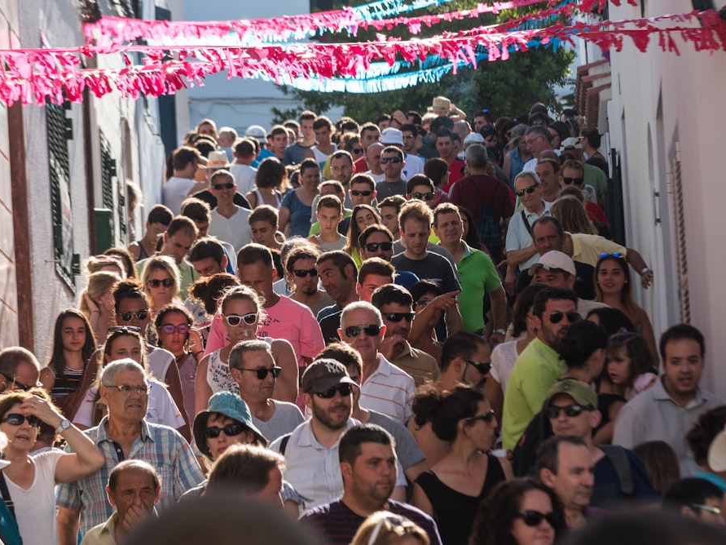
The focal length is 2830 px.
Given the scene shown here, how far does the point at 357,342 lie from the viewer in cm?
1622

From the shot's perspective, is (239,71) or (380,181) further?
(380,181)

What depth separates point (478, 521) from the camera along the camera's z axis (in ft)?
35.5

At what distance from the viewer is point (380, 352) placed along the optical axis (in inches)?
703

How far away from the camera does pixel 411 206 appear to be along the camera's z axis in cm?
2191

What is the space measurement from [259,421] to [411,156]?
70.8 ft

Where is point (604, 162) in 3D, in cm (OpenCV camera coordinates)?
(323, -147, 3782)

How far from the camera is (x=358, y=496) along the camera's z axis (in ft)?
38.4

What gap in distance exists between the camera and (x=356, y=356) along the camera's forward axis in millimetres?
14789

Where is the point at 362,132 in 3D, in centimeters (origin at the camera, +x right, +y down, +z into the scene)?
(-1, -200, 4047)

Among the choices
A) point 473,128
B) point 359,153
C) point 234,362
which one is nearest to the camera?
point 234,362

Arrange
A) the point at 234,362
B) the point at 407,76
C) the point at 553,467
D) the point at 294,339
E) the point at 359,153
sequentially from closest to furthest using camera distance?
the point at 553,467
the point at 234,362
the point at 294,339
the point at 407,76
the point at 359,153

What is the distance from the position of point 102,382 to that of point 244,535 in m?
12.2

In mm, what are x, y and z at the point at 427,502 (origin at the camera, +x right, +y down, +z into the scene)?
(294, 1049, 12923)

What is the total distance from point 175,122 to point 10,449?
61.1m

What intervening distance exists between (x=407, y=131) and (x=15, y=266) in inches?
579

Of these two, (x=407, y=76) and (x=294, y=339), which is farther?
(x=407, y=76)

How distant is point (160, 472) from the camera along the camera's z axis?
14.2m

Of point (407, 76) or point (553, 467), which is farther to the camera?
point (407, 76)

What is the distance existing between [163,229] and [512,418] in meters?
13.1

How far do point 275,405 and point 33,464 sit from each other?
1.68 m

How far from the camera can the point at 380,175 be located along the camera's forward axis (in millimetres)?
35470

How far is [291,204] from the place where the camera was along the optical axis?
3303 centimetres
